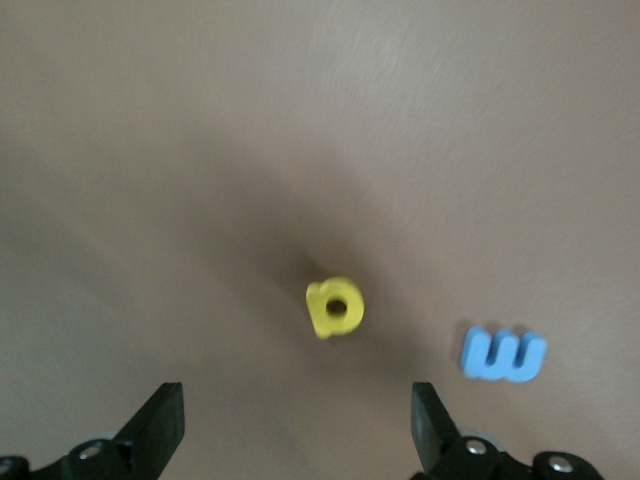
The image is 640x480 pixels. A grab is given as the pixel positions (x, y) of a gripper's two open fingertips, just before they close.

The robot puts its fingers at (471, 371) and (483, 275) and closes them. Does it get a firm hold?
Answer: No

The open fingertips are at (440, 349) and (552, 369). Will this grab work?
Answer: Yes

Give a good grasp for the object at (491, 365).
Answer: [[421, 368], [580, 337]]

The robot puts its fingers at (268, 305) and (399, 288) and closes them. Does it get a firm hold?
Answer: Yes

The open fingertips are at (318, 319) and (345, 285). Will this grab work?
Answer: No

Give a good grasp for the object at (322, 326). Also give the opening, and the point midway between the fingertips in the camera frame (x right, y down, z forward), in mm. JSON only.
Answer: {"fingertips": [[286, 312], [383, 294]], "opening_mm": 46, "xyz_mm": [6, 28, 182]}

